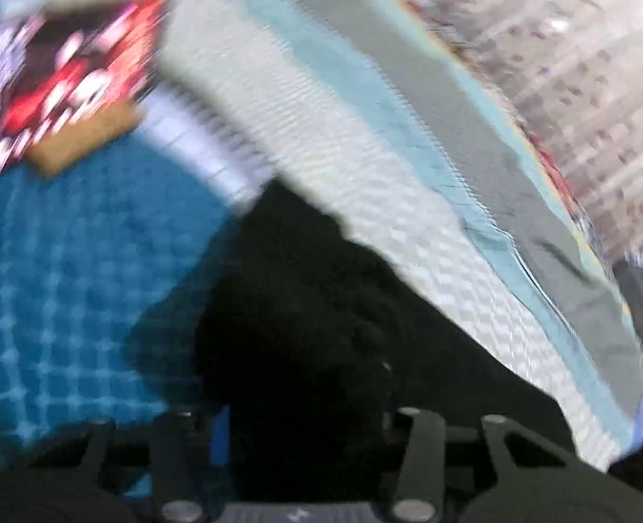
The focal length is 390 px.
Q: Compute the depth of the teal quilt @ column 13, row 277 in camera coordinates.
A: 12 centimeters
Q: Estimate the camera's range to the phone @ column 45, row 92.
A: 14 centimeters
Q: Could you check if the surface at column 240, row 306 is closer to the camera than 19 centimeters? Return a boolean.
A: true
